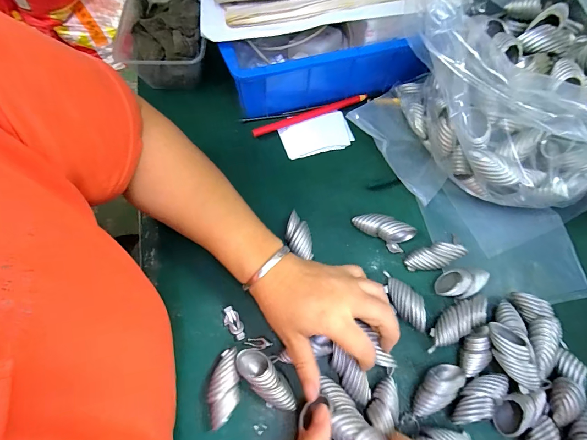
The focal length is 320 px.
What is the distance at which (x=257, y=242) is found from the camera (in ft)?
0.952

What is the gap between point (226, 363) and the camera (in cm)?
29.6

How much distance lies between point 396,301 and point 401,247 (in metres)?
0.065

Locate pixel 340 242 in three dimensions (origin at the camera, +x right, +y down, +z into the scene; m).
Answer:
(0.054, 0.026, 0.371)

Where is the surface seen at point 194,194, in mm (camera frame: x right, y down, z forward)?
(-86, -22, 280)

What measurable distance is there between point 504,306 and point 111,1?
1959 mm

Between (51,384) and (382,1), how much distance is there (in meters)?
0.437

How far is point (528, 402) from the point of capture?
29.2 cm

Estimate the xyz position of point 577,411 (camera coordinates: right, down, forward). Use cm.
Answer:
(25.4, 17.2, 29.0)

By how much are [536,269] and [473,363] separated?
0.141 metres

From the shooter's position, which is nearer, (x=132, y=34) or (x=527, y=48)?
(x=527, y=48)

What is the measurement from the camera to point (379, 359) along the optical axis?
295 millimetres

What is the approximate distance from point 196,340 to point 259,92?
0.285 meters

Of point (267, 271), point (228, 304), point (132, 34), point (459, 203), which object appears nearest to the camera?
point (267, 271)

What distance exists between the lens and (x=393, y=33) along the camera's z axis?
373mm

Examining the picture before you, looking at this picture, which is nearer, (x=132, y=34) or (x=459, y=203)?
(x=459, y=203)

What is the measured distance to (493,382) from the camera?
0.299 metres

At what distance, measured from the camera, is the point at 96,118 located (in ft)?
0.726

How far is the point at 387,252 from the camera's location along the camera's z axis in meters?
0.363

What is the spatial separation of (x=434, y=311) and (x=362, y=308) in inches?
4.39

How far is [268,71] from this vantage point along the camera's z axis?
357 mm

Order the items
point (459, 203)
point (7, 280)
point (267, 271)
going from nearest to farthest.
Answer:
point (7, 280) → point (267, 271) → point (459, 203)

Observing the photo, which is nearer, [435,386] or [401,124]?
[435,386]
